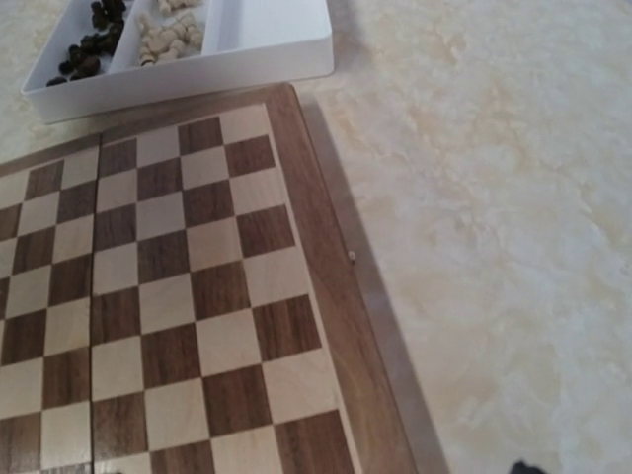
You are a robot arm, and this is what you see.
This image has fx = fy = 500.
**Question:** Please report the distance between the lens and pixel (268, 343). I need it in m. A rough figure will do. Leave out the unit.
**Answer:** 0.24

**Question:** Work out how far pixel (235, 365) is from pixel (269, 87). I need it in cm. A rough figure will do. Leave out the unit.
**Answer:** 21

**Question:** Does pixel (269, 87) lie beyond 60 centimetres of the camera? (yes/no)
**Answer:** no

